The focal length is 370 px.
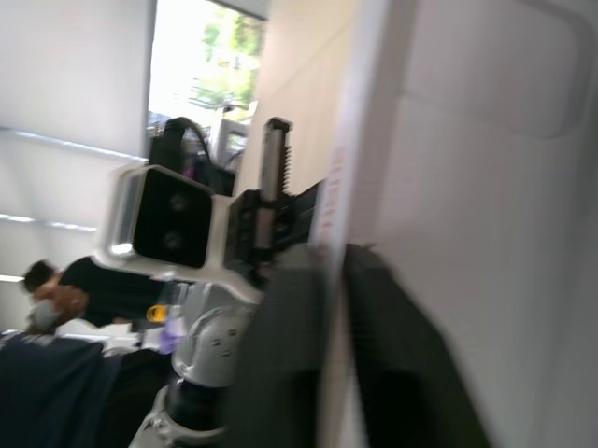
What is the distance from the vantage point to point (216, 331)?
252 mm

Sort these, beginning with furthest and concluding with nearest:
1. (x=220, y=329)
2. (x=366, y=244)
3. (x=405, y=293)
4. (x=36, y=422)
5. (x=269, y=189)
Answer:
1. (x=36, y=422)
2. (x=220, y=329)
3. (x=269, y=189)
4. (x=366, y=244)
5. (x=405, y=293)

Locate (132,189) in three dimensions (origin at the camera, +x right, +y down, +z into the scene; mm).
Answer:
(-70, -15, 158)

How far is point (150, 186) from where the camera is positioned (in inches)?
6.32

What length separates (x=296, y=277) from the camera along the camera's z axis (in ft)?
0.245

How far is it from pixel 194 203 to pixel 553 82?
15.7 centimetres

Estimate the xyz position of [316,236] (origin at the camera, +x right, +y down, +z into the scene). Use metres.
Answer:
(0.006, 0.003, 0.094)

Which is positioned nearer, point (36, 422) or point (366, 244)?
point (366, 244)

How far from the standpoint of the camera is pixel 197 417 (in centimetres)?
26.9

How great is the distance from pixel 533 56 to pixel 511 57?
0.011m

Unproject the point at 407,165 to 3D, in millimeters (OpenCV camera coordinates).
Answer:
(34, -17, 109)

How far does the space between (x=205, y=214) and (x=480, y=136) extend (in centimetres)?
12.6

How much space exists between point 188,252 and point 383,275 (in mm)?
121

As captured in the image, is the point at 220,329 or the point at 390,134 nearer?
the point at 390,134

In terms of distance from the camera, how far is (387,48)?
0.317 feet

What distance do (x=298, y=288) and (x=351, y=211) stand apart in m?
0.028

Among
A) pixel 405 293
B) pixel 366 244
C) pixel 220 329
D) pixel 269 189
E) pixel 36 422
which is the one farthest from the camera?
pixel 36 422

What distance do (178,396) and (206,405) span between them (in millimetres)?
21

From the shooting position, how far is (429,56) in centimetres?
10.9

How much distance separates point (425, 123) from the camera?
0.110 meters

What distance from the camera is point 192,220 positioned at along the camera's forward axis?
0.178 m

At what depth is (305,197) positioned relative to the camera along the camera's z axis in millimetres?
174
